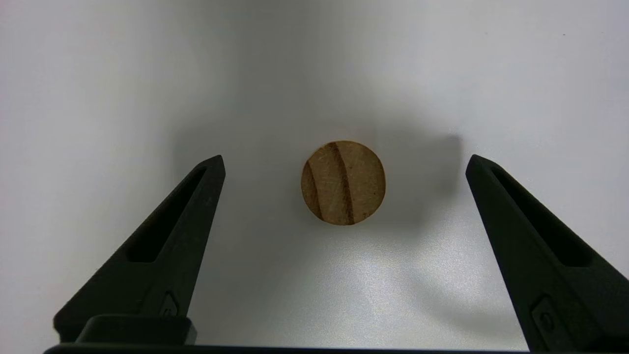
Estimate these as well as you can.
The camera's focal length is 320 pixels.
Along the camera's viewing axis, pixel (332,56) is 0.149 m out.
Pixel (96,124) is at a depth of 0.151 m.
The distance separating pixel (578,219) and pixel (115,304) is roughly 0.194 m.
The camera is separated from pixel (115,304) by 0.067 m.
The camera sees pixel (398,57) at a depth of 0.149 m.
